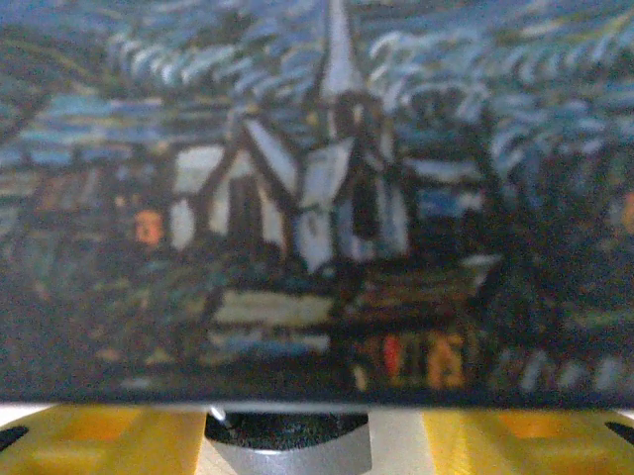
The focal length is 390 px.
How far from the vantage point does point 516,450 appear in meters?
0.06

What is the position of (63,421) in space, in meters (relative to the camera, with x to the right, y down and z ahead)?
(-0.043, 0.032, 0.067)

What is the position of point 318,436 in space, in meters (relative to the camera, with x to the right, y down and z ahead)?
(0.001, 0.038, 0.075)

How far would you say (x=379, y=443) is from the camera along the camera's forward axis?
8.8 centimetres

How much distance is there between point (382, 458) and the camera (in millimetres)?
89

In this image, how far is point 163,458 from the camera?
0.07 metres

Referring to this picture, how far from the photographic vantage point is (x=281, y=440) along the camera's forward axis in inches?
2.92

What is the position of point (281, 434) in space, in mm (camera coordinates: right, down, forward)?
(-6, 38, 75)

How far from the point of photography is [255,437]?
0.07 metres

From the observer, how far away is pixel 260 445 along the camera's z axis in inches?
2.90

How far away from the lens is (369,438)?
0.09m

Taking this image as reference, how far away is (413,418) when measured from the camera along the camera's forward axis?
0.09 m
